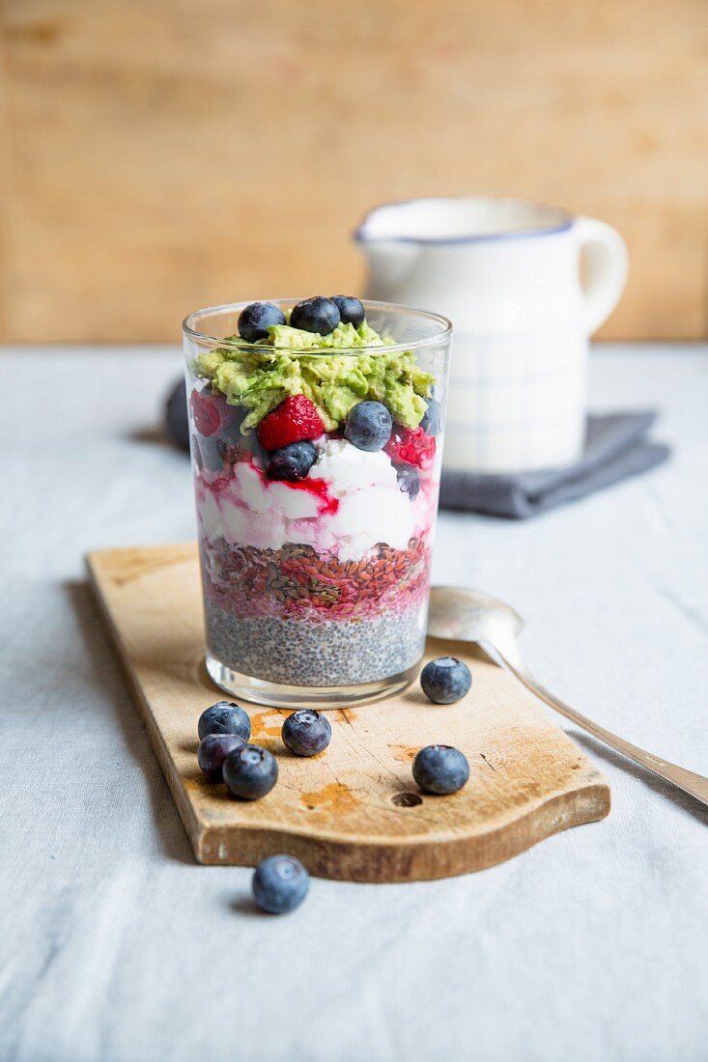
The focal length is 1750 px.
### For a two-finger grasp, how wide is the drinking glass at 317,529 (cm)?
Around 6.8 centimeters

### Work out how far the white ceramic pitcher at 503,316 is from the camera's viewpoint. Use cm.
Around 69.9 centimeters

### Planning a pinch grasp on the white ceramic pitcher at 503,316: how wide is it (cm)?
Around 11.6 centimeters

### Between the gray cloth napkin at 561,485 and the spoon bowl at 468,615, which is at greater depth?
The gray cloth napkin

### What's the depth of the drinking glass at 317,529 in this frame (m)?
Around 0.493 meters

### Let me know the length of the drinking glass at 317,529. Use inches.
Around 4.6 inches

